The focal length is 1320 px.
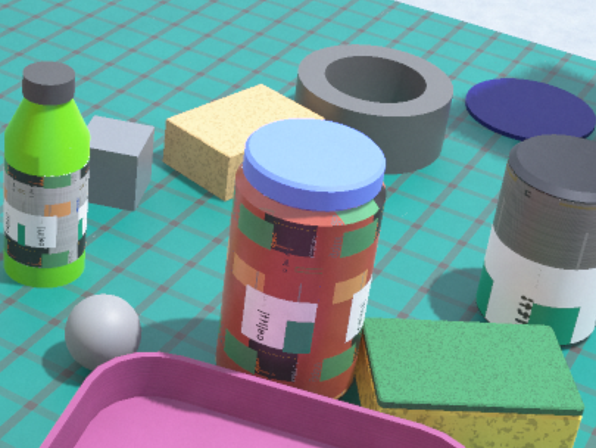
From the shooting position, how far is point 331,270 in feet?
2.217

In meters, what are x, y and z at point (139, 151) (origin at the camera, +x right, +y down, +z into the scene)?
(-0.104, -0.048, 0.861)

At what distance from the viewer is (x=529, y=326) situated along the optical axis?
2.501 feet

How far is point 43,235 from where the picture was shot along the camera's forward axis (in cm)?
77.4

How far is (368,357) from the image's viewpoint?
0.725 meters

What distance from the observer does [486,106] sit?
1059 millimetres

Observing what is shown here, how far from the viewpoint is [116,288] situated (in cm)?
80.4

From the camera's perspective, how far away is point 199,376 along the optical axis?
27.88 inches

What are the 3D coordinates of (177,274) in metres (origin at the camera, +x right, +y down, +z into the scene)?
(-0.076, 0.032, 0.824)

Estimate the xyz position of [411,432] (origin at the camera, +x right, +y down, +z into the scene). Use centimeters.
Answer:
(5.8, 10.7, 68.8)

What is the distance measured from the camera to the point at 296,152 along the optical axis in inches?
26.63

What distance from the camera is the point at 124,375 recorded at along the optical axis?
70.6 cm
